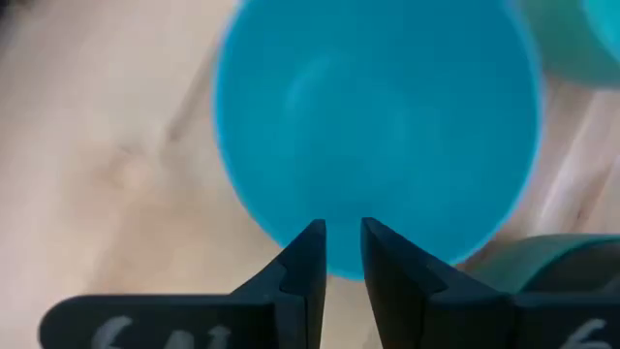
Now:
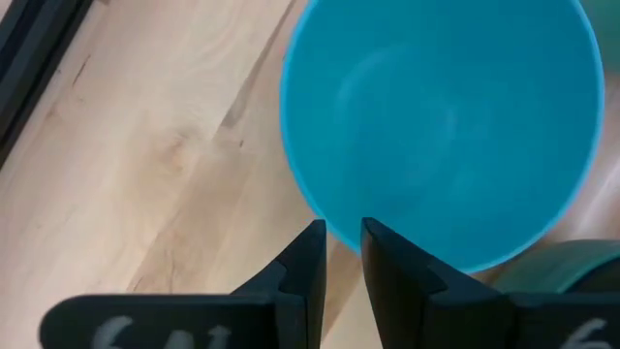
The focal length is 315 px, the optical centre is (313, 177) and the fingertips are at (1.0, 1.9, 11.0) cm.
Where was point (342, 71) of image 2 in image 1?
[283, 77]
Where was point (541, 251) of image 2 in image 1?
[505, 249]
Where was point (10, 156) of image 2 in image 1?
out of view
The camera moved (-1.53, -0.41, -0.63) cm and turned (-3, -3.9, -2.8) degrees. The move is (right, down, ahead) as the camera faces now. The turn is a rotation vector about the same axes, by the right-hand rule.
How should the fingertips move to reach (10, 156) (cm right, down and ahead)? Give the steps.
In image 1: out of view, so can't triangulate
Depth ≈ 18.1 cm
Right of the camera ≈ -17.7 cm
Down from the camera ≈ -1.2 cm
Offset = (right, down, depth) − fingertips = (-17.7, -1.2, 18.1) − (1.0, 1.9, 11.0) = (-18.7, -3.1, 7.1) cm
Between the fingers? no
